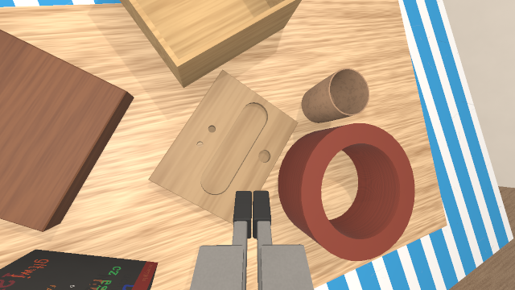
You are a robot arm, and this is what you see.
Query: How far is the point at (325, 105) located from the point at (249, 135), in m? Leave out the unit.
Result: 0.070
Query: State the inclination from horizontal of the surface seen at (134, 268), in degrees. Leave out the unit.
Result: 90
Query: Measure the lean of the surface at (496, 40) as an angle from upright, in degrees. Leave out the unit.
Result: 0
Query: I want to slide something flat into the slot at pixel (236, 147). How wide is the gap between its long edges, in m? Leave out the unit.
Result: 0.025
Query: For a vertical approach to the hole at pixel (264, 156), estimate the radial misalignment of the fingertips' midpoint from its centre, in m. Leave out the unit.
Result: 0.036
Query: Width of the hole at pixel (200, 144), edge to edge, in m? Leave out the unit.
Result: 0.005
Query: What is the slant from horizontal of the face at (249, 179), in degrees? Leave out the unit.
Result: 0
